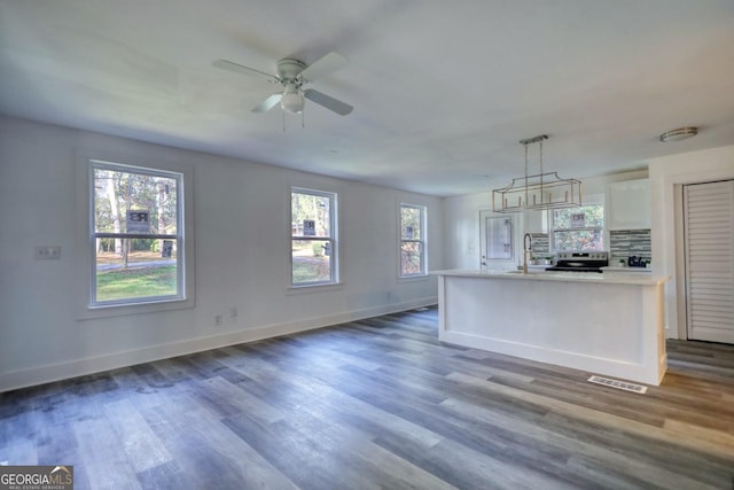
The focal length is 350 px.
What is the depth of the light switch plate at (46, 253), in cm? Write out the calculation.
Edges: (34, 253), (61, 252)
Physical size ≈ 25.5 cm
Size in pixels = √((61 - 34)² + (253 - 252)²) = 27 px
Distance = focal length · physical size / size in pixels = 350 · 25.5 / 27 = 330.6 cm
